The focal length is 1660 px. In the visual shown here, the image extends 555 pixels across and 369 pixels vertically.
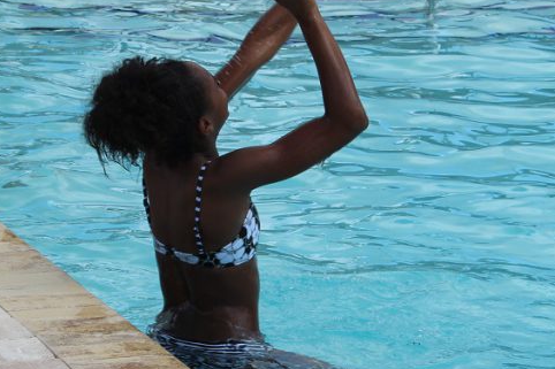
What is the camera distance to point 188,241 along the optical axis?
15.2 ft

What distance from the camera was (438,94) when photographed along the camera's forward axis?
9185mm

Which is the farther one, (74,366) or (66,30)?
(66,30)

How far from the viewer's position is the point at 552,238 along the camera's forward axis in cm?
696

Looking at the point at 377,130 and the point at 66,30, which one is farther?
the point at 66,30

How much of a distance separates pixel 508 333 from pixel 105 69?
4174 millimetres

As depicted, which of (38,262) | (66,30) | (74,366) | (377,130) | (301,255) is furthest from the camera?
(66,30)

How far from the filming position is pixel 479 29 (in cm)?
1064

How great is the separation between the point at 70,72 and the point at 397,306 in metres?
3.74

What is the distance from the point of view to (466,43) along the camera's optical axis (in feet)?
33.7

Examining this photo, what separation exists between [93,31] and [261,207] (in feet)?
10.9

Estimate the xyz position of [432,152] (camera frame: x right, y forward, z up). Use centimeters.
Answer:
(76, 813, 16)

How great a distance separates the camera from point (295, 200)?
7.54 meters

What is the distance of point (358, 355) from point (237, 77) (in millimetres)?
1269

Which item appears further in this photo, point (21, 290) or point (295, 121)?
point (295, 121)

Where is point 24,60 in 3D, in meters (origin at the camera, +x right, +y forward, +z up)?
(-1.46, 9.61, 0.72)

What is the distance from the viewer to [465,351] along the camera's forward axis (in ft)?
18.9

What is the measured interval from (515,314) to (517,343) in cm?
30

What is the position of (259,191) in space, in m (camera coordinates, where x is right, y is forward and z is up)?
(-0.08, 7.59, -0.03)

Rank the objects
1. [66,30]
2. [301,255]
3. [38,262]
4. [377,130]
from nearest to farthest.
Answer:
[38,262]
[301,255]
[377,130]
[66,30]

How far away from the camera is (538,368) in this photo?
5579 millimetres

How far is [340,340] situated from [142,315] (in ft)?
2.58

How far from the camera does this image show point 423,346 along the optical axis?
5.83 meters
